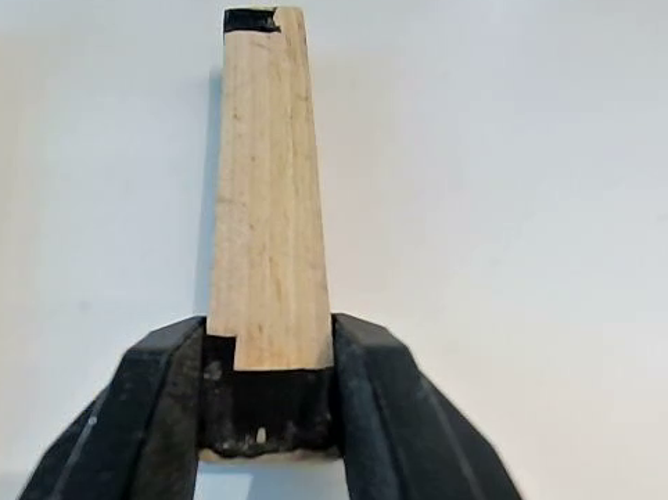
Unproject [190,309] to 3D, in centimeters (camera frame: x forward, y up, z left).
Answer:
(11.5, -1.7, 4.1)

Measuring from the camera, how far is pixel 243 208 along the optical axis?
106 millimetres

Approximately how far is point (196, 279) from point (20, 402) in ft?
0.182

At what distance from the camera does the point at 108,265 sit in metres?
0.118

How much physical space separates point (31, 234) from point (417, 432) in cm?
12.6

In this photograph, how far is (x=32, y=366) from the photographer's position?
3.99 inches

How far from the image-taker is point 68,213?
0.126m

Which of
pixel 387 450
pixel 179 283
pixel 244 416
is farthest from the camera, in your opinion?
pixel 179 283

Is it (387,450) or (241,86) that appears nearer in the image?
(387,450)

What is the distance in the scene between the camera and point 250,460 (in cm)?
7.7

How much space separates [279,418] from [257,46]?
11.2 cm

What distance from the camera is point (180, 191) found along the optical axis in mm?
136

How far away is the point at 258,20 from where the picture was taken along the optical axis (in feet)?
0.470

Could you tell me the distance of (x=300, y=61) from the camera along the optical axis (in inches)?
5.36

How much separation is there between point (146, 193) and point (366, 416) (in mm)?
104

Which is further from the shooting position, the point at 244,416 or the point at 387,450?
the point at 244,416

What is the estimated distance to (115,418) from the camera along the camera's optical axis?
0.189ft

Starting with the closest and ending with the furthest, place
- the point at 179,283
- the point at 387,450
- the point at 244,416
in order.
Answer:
the point at 387,450 → the point at 244,416 → the point at 179,283

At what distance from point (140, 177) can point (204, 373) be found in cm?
8.1

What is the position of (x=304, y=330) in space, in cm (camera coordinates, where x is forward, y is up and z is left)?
(9.1, -1.8, 0.7)

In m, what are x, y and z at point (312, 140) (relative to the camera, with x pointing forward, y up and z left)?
(0.121, 0.030, 0.006)

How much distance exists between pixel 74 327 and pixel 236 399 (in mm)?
59

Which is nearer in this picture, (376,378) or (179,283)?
(376,378)
